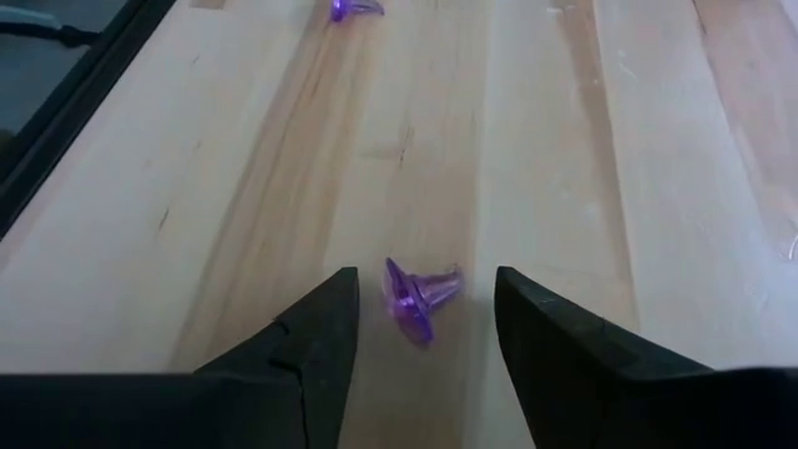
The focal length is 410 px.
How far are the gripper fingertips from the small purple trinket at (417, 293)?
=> 0.6 cm
